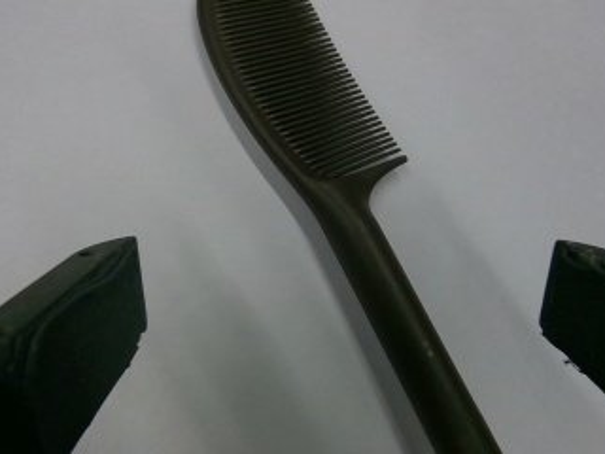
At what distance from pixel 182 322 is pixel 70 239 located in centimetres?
4.5

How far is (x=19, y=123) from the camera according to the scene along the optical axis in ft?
0.455

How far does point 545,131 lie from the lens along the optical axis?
0.618ft

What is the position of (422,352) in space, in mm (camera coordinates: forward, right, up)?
(140, 41, -43)

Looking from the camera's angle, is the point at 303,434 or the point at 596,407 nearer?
the point at 303,434

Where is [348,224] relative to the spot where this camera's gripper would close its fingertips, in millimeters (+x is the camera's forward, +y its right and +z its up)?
(32, 6, 7)

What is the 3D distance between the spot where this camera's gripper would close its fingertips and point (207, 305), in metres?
0.053

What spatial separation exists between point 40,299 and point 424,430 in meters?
0.129

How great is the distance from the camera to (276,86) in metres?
0.157

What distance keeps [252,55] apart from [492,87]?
0.364 feet

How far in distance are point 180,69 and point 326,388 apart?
0.421ft

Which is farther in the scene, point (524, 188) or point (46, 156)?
point (524, 188)

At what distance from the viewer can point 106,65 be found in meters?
0.150

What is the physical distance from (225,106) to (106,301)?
0.338 feet

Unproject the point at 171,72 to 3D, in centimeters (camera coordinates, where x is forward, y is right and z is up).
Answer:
(15.5, -5.0, 5.8)

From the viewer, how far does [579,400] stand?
6.28 inches

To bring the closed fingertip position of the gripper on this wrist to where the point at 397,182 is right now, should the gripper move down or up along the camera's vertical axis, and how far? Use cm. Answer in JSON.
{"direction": "up", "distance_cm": 2.4}

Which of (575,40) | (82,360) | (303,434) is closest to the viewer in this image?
(82,360)

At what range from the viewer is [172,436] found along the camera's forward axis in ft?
0.414

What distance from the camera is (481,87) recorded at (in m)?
0.186

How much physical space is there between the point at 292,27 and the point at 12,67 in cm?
10.3

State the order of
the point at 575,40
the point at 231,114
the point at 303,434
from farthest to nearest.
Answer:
the point at 575,40, the point at 231,114, the point at 303,434

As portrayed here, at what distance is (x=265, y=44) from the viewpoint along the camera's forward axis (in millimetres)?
162

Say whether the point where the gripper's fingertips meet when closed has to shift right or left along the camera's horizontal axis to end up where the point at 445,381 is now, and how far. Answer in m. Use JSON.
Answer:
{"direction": "right", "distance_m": 0.038}

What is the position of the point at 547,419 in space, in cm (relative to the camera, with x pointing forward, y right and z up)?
(15.5, 9.3, -7.3)

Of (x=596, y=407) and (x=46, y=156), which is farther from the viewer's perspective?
(x=596, y=407)

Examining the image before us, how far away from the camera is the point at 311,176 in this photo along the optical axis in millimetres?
148
